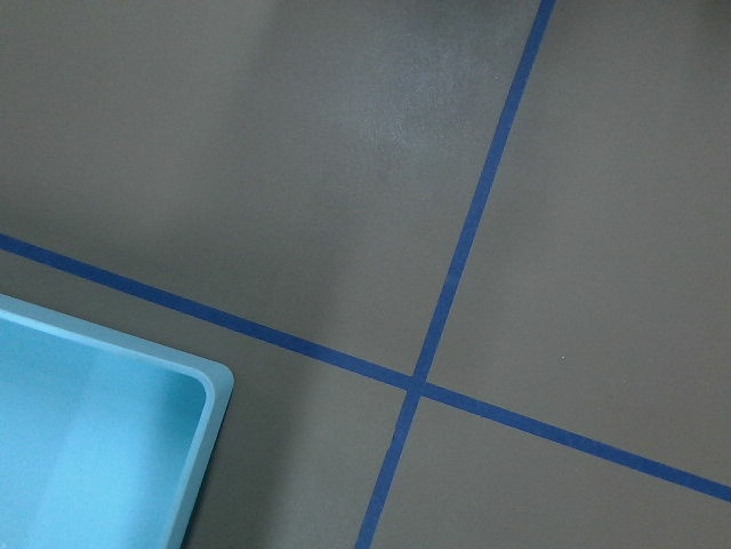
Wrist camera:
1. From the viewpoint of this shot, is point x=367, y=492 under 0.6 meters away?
Yes
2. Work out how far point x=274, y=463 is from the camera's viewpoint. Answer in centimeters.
Roughly 36 centimeters
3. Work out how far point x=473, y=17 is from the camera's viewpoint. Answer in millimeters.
Roughly 389 millimeters
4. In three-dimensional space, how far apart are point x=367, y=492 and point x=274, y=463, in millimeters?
Roughly 66 millimeters
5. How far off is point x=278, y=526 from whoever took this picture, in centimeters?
Roughly 36 centimeters
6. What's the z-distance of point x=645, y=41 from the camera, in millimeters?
Roughly 393 millimeters
